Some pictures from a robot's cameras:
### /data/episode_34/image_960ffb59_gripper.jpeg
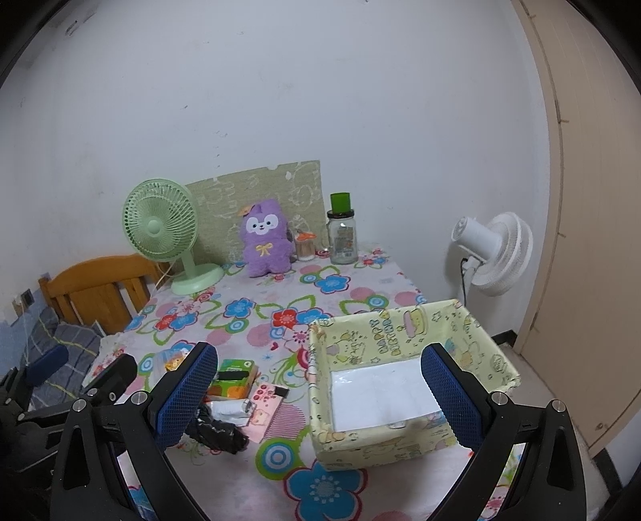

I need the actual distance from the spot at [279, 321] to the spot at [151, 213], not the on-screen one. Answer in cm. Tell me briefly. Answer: Roughly 39.5 centimeters.
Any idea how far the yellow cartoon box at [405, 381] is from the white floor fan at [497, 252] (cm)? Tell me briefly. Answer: Close to 58.9 centimeters.
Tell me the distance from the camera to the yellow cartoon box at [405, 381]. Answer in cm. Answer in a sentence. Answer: The yellow cartoon box at [405, 381] sits about 29.2 centimeters away.
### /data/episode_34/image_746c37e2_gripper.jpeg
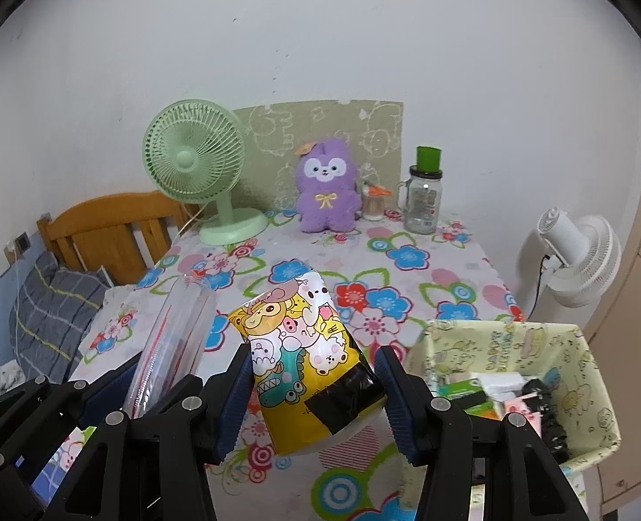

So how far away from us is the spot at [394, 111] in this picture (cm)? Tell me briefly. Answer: Around 56.2 centimeters.
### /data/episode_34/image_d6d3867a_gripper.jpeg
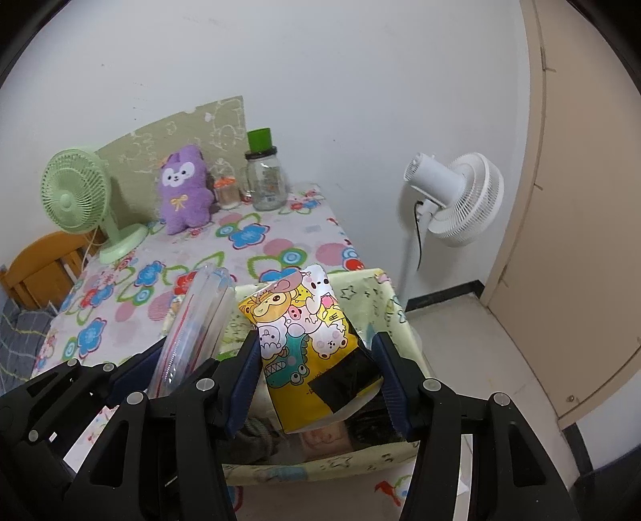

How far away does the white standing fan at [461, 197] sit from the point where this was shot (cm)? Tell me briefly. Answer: About 54.8 centimeters from the camera.
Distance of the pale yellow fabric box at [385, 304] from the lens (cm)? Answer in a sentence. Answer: The depth is 19.1 centimeters.
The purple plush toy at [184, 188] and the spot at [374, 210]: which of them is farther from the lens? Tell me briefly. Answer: Probably the spot at [374, 210].
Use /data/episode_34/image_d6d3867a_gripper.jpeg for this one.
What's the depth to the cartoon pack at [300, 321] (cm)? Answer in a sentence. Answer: It's 11.4 centimeters away.
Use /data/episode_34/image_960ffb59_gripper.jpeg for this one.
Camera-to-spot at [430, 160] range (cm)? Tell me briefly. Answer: 69.5 centimeters or so.
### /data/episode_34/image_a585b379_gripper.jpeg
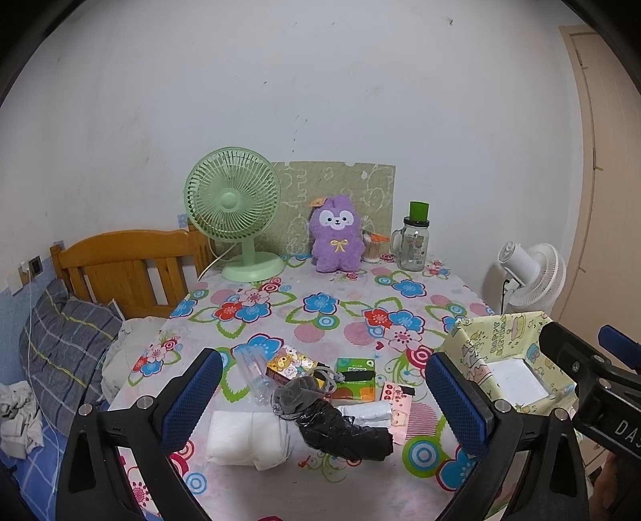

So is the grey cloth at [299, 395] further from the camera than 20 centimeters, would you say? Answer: yes
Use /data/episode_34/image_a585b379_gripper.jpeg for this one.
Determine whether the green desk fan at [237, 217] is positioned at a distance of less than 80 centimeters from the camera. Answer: yes
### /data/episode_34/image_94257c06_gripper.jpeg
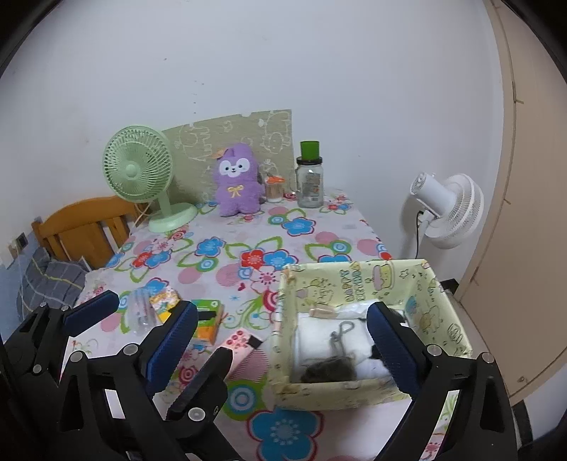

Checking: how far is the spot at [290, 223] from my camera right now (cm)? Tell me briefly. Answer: 55.7 centimeters.
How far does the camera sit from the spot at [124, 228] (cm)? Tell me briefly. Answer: 73.3 centimeters from the camera.
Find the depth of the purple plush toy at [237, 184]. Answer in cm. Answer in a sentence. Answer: Its depth is about 59.0 centimeters.
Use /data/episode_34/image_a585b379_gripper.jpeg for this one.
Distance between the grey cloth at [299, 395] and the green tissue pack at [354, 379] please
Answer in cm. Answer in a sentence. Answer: It comes to 8.8 centimeters.
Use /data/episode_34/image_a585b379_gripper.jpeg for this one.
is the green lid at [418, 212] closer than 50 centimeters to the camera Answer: no
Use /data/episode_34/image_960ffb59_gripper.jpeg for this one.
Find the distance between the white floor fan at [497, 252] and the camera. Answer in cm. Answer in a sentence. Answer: Its depth is about 62.1 centimeters.
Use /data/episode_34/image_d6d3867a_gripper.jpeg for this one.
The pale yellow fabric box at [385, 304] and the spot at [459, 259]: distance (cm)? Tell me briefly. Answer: Around 104.6 centimeters, point to point.
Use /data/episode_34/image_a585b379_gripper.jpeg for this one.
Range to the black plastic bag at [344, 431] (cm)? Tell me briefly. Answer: About 21.1 centimeters.
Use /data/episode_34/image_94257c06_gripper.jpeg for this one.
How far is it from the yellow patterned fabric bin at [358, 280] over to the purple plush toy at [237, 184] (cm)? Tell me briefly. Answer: Approximately 44.5 centimeters.
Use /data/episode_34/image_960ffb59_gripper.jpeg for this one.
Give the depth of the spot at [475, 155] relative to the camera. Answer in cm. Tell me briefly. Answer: Maybe 68.6 centimeters.
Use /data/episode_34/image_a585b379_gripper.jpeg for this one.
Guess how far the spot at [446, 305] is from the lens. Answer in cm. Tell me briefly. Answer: Depth: 49.2 centimeters.
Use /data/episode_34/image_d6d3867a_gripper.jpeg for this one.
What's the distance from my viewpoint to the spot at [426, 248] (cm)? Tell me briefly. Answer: 94.4 centimeters.
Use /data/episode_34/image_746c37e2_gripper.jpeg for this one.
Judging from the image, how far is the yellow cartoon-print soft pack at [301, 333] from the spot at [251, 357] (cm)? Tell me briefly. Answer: 2.4 centimeters or so.
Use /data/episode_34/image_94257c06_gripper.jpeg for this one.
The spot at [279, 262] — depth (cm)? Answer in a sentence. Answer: That's 43.1 centimeters.
